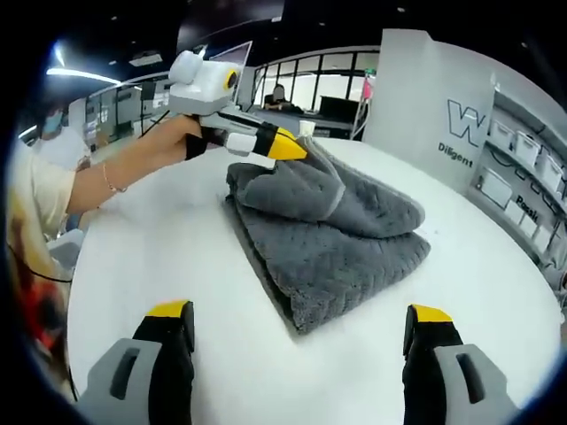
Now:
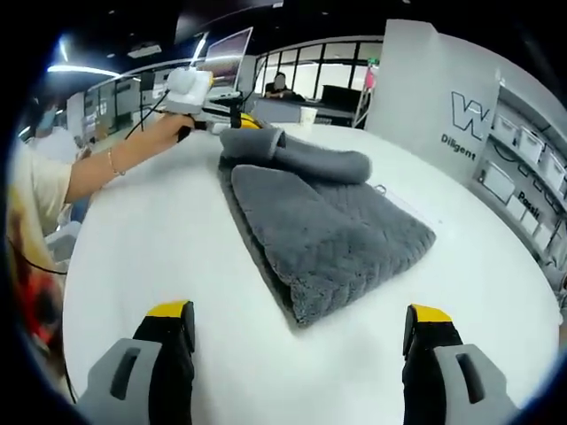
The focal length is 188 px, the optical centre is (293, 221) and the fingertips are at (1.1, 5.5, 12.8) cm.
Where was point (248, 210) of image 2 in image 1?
[250, 224]
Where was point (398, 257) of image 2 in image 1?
[392, 268]
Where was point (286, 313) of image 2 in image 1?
[286, 322]
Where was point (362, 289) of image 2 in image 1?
[358, 299]
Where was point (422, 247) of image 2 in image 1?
[416, 258]
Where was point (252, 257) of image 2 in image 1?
[253, 269]
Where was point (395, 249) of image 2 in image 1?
[390, 260]
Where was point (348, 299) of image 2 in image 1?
[344, 309]
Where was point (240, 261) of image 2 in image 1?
[242, 272]
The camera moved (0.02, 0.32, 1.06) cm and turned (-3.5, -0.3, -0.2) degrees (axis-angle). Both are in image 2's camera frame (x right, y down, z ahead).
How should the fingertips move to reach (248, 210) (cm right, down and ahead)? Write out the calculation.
Same point in image 1: (250, 224)
Lens distortion: small
With the camera's turn undone = (250, 224) rotated by (3.5, 0.3, 0.2) degrees = (251, 212)
Shift in x = 251 - 248 = 3 px, too small to triangulate
Depth ≈ 20.5 cm
Right of the camera = (x - centre x) * depth / focal length = (248 - 293) * 20.5 / 188 = -4.9 cm
Down from the camera = (y - centre y) * depth / focal length = (210 - 221) * 20.5 / 188 = -1.2 cm
From the fingertips = (right, down, depth) - fingertips = (-4.9, -1.2, 20.5) - (1.1, 5.5, 12.8) = (-6.0, -6.7, 7.7) cm
Between the fingers? no
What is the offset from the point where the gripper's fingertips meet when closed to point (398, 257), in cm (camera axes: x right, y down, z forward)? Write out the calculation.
Same point in image 1: (392, 268)
Lens distortion: too large to triangulate
Depth ≈ 17.8 cm
Right of the camera ≈ 11.2 cm
Down from the camera ≈ 3.9 cm
From the fingertips = (right, down, depth) - fingertips = (11.2, 3.9, 17.8) - (1.1, 5.5, 12.8) = (10.1, -1.6, 5.0) cm
Between the fingers? no
